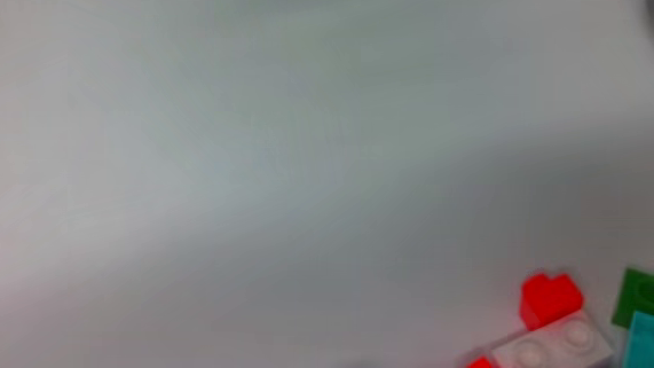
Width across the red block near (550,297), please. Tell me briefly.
About 0.019 meters across.
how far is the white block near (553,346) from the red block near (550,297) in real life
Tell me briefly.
About 0.014 meters.
